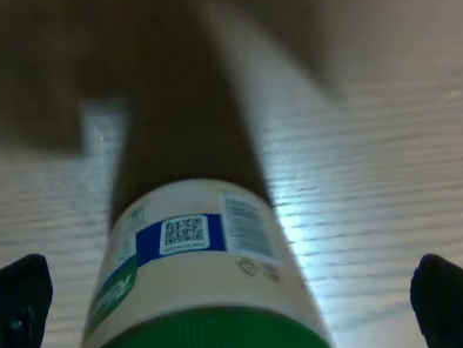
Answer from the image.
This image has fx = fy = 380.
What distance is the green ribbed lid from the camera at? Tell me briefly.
About 0.070 m.

